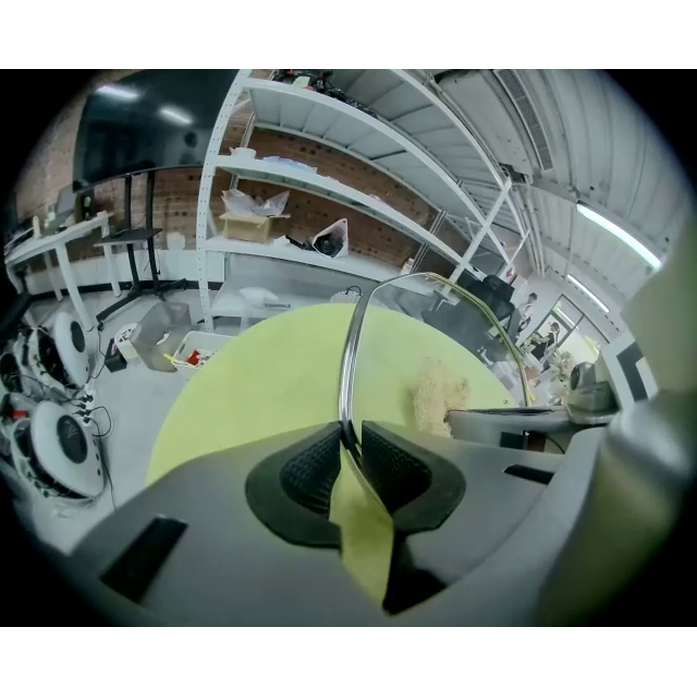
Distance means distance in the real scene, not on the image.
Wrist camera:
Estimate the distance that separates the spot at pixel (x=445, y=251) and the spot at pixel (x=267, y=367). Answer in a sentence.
The spot at pixel (x=267, y=367) lies at a distance from the spot at pixel (x=445, y=251) of about 158.8 centimeters.
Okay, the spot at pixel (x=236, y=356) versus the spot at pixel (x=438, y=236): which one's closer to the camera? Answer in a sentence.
In the comparison between the spot at pixel (x=236, y=356) and the spot at pixel (x=438, y=236), the closer to the camera is the spot at pixel (x=236, y=356).
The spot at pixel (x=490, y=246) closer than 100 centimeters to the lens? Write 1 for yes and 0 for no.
0
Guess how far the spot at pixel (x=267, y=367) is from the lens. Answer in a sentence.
In camera coordinates, the spot at pixel (x=267, y=367) has a depth of 15.5 centimeters.
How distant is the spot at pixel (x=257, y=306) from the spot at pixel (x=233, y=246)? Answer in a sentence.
The spot at pixel (x=233, y=246) and the spot at pixel (x=257, y=306) sit about 40.4 centimeters from each other.
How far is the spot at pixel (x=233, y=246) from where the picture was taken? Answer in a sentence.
The estimated depth of the spot at pixel (x=233, y=246) from the camera is 68.5 centimeters.
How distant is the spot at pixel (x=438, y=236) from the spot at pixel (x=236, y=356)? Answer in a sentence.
Between the spot at pixel (x=236, y=356) and the spot at pixel (x=438, y=236), the distance is 246.3 centimeters.
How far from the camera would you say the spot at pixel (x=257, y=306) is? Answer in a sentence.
Measured from the camera, the spot at pixel (x=257, y=306) is 98.7 centimeters away.
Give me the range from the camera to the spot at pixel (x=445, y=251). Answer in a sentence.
The z-distance from the camera to the spot at pixel (x=445, y=251) is 118.6 centimeters.
